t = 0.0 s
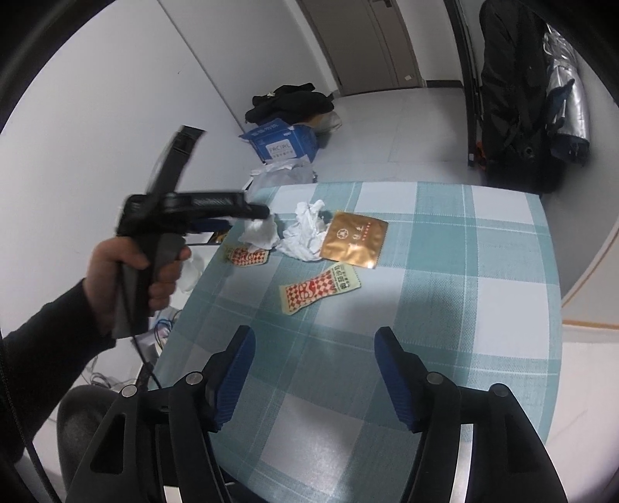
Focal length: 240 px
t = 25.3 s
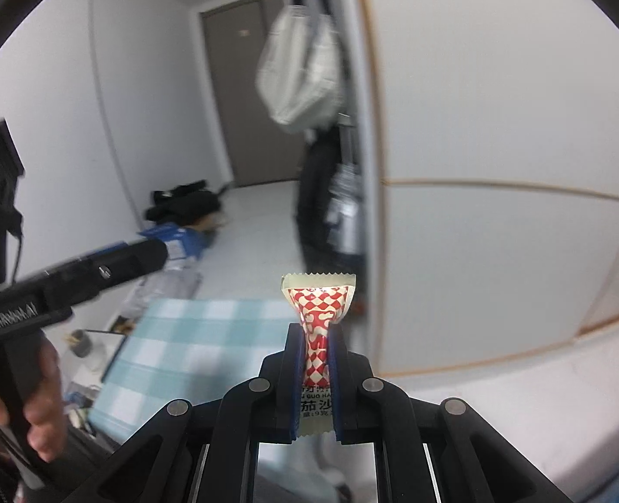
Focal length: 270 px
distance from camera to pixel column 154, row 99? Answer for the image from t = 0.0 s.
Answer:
Pixel column 154, row 99 sits 63.2 centimetres from the camera.
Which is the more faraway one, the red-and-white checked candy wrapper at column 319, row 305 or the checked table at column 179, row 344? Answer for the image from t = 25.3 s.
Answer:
Of the red-and-white checked candy wrapper at column 319, row 305 and the checked table at column 179, row 344, the one farther from the camera is the checked table.
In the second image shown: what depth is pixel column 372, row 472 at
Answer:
Pixel column 372, row 472 appears at a camera distance of 52.7 centimetres.
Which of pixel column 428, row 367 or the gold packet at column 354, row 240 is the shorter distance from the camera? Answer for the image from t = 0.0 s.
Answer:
Between pixel column 428, row 367 and the gold packet at column 354, row 240, the one closer to the camera is pixel column 428, row 367.
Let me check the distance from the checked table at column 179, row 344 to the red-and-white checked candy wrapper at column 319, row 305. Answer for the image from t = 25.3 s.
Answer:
The straight-line distance between the checked table at column 179, row 344 and the red-and-white checked candy wrapper at column 319, row 305 is 49.8 centimetres.
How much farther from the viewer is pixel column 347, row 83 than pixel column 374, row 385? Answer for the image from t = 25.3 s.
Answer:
Behind pixel column 374, row 385, at a greater camera distance, sits pixel column 347, row 83, by 37.1 centimetres.
